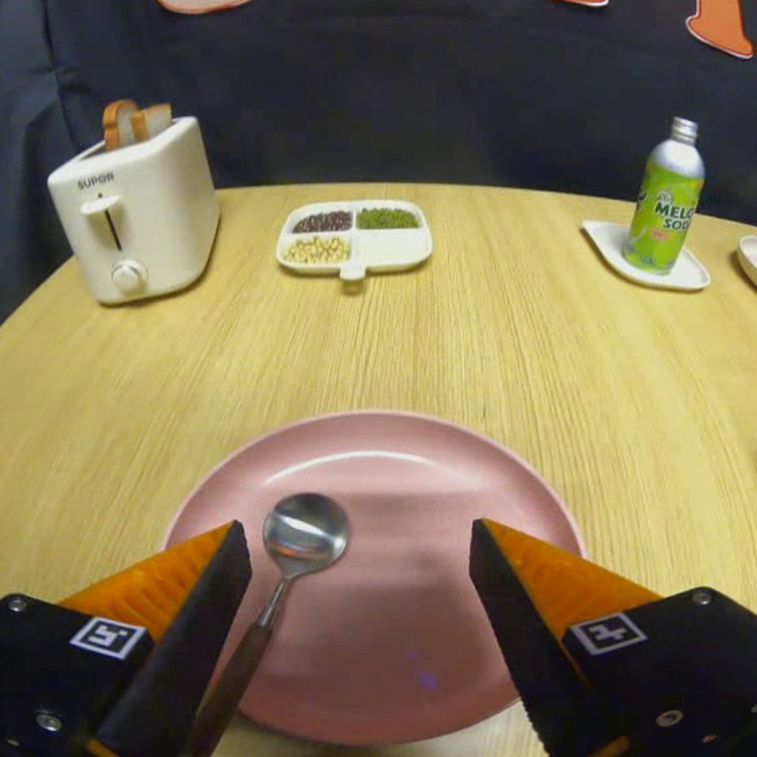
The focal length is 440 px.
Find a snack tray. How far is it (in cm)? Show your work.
Position in the image: (354, 236)
Edge pixels: (277, 244), (431, 236)
Apparent span = √((431 - 277)² + (244 - 236)²) = 154 px
Physical span ≈ 16.8 cm
Depth = focal length · physical span / apparent span = 440 · 16.8 / 154 = 48.0 cm
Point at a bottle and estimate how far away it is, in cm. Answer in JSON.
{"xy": [663, 199], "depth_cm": 34.8}
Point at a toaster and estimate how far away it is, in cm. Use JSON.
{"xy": [135, 212], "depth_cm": 34.2}
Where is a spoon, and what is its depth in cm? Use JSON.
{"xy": [292, 567], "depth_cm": 19.5}
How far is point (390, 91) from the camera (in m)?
0.595
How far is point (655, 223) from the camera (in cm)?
37.3
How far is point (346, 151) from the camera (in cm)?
70.3
